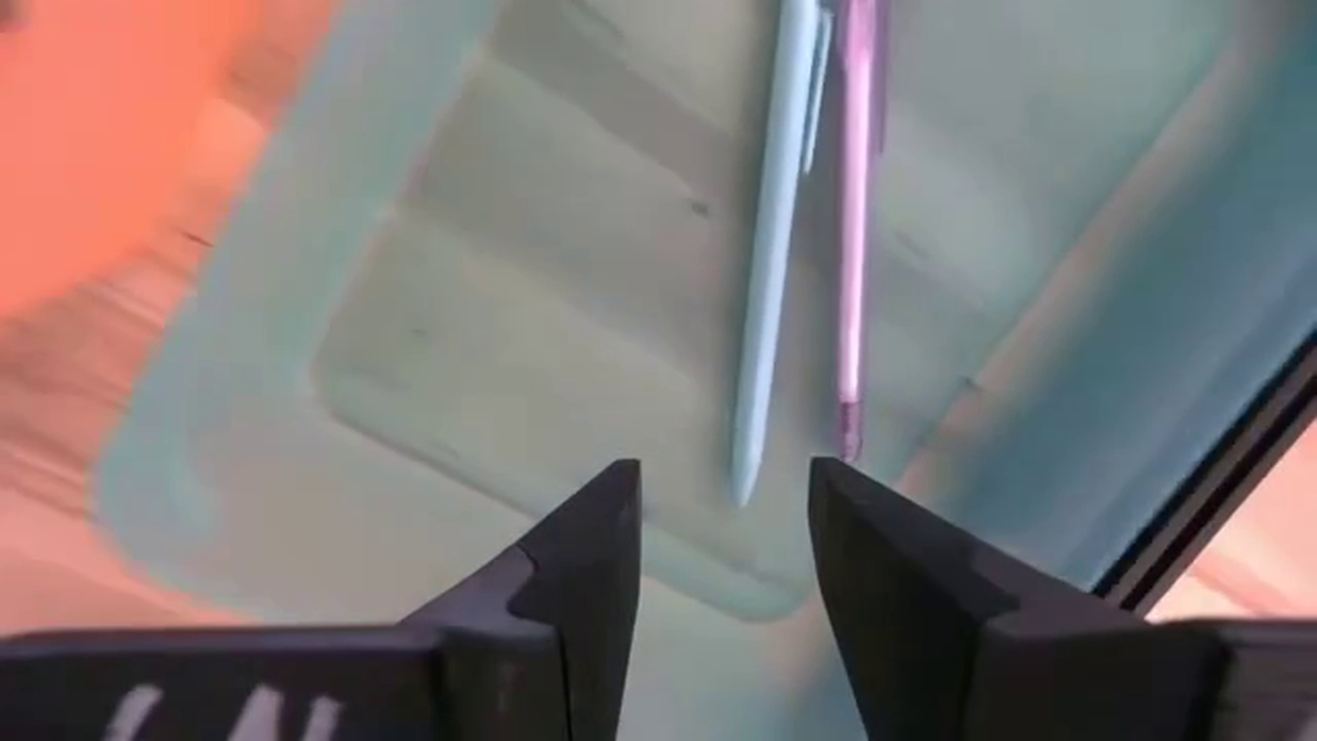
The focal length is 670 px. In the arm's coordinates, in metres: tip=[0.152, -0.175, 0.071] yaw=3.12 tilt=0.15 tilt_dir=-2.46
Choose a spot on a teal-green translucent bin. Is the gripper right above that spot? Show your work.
Teal-green translucent bin: at (515, 309)
Where the gripper would land: (675, 360)
Offset right in the picture ≈ -0.044 m
Offset up in the picture ≈ 0.016 m
Picture right, in the arm's axes = (cos(yaw), sin(yaw)) = (cos(3.12), sin(3.12)) = (-1.000, 0.022)
Picture up, in the arm's axes = (-sin(yaw), cos(yaw)) = (-0.022, -1.000)
Move = offset right × picture right + offset up × picture up = -0.044 × (-1.000, 0.022) + 0.016 × (-0.022, -1.000) = (0.044, -0.017) m
Goal = tip + move = (0.152, -0.175) + (0.044, -0.017) = (0.196, -0.192) m
Length of the move = √(0.044² + (-0.017)²) = 0.047 m
Lined up (within 0.02 m)? 0.047 ≥ 0.02, so no
